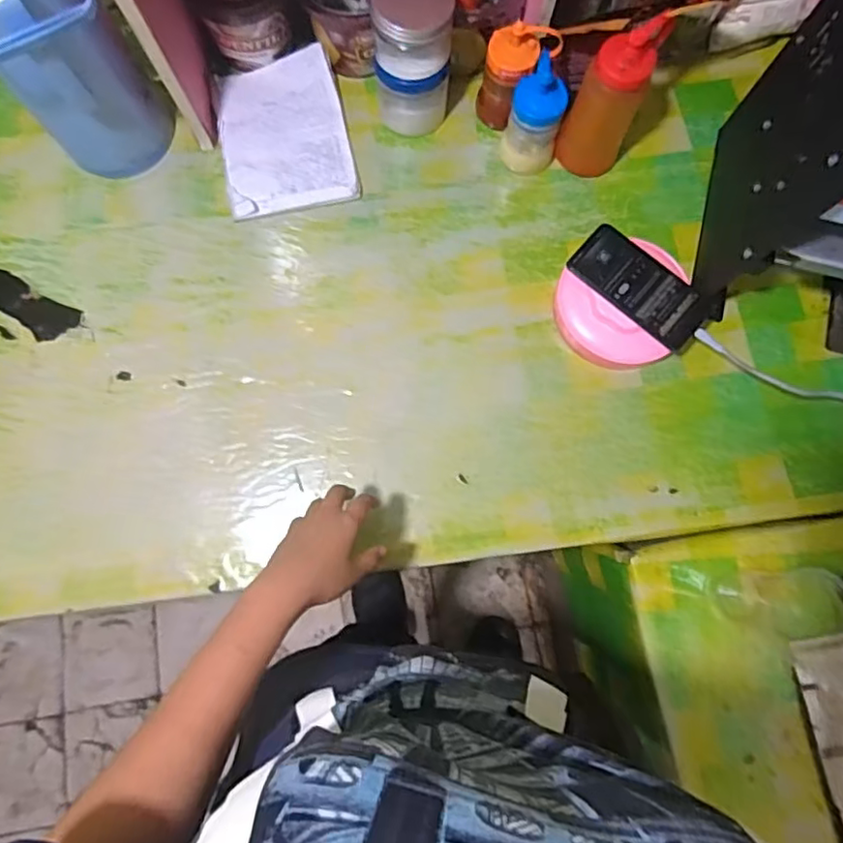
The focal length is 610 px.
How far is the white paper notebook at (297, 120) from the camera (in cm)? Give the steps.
Endpoints: (292, 52), (327, 205)
Actual span ~ 20.1 cm
Span in the image = sqrt((327 - 292)**2 + (205 - 52)**2) = 157 px
Depth = focal length * actual span / span in the image = 610 * 20.1 / 157 = 78.1 cm
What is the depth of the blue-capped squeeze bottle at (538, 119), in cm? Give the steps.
Endpoints: (551, 51), (515, 173)
Actual span ~ 15.2 cm
Span in the image = sqrt((551 - 515)**2 + (173 - 51)**2) = 127 px
Depth = focal length * actual span / span in the image = 610 * 15.2 / 127 = 73.0 cm
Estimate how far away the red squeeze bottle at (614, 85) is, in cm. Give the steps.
Endpoints: (661, 13), (588, 178)
Actual span ~ 20.6 cm
Span in the image = sqrt((661 - 588)**2 + (178 - 13)**2) = 180 px
Depth = focal length * actual span / span in the image = 610 * 20.6 / 180 = 69.8 cm
